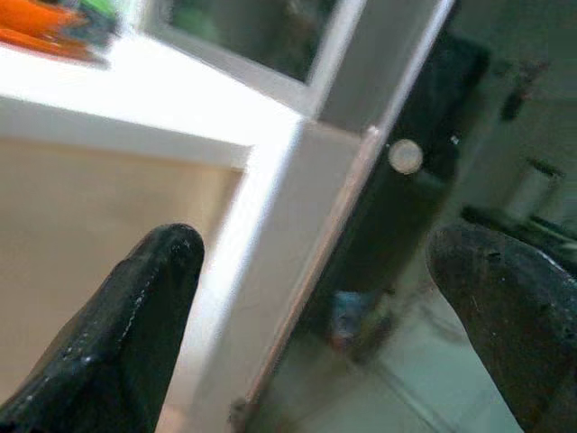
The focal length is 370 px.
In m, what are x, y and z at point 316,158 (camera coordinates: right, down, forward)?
(0.037, -0.070, 0.471)

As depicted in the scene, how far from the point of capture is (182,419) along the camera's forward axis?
0.633 metres

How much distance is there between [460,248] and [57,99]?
365mm

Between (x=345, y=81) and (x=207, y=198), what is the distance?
0.771 feet

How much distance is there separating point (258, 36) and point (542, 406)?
2.208 ft

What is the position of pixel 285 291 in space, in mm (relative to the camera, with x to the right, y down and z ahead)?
(-5, 128, 593)

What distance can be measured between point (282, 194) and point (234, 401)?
46.4cm

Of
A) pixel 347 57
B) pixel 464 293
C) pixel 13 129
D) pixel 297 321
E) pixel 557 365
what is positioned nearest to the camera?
pixel 557 365

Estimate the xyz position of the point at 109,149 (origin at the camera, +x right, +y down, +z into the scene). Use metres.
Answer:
(-0.180, -0.064, 0.367)

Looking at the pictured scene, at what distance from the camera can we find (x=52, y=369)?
0.055m

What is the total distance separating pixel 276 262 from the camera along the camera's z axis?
0.535 m

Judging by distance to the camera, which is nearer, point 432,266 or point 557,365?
point 557,365

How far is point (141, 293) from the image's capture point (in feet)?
0.218

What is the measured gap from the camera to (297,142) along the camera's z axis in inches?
17.61

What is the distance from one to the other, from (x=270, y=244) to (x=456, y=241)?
0.422 m

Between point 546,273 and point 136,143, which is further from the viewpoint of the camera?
point 136,143

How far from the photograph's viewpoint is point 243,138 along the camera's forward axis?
47.1 centimetres

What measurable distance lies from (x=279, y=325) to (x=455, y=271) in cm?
57.6

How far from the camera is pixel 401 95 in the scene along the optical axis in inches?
19.48

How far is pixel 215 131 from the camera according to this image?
45.3 centimetres

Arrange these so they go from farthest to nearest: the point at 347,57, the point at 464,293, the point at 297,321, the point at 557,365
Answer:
the point at 297,321 > the point at 347,57 > the point at 464,293 > the point at 557,365

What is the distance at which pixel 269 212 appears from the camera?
18.60 inches

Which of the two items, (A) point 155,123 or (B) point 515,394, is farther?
(A) point 155,123
